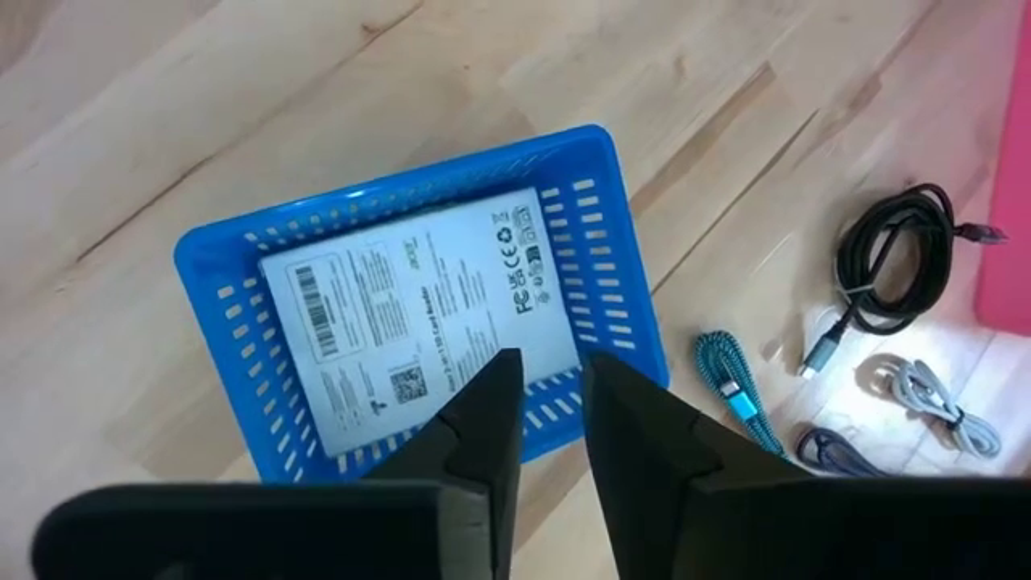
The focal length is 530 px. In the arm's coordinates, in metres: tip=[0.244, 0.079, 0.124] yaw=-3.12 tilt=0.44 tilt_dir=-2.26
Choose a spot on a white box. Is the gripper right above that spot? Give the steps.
White box: at (427, 324)
Going straight down, the gripper lands at: (453, 317)
Gap right in the image ≈ -0.010 m
Gap up in the image ≈ -0.003 m
Image right, in the arm's axes = (cos(yaw), sin(yaw)) = (cos(-3.12), sin(-3.12)) = (-1.000, -0.022)
Image up, in the arm's axes = (-sin(yaw), cos(yaw)) = (0.022, -1.000)
Move = gap right × image right + gap up × image up = -0.010 × (-1.000, -0.022) + (-0.003) × (0.022, -1.000) = (0.010, 0.003) m
Goal = tip + move = (0.244, 0.079) + (0.010, 0.003) = (0.254, 0.082) m
Length of the move = √(0.010² + 0.003²) = 0.010 m
Lined up (within 0.02 m)? 0.010 < 0.02, so yes
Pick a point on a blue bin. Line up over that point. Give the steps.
Blue bin: at (218, 260)
Going straight down, the gripper lands at: (453, 317)
Gap right in the image ≈ -0.087 m
Gap up in the image ≈ 0.024 m
Image right, in the arm's axes = (cos(yaw), sin(yaw)) = (cos(-3.12), sin(-3.12)) = (-1.000, -0.022)
Image up, in the arm's axes = (-sin(yaw), cos(yaw)) = (0.022, -1.000)
Move = gap right × image right + gap up × image up = -0.087 × (-1.000, -0.022) + 0.024 × (0.022, -1.000) = (0.088, -0.022) m
Goal = tip + move = (0.244, 0.079) + (0.088, -0.022) = (0.332, 0.057) m
Length of the move = √(0.088² + (-0.022)²) = 0.091 m
Lined up to begin with (within 0.02 m)? 0.091 ≥ 0.02, so no
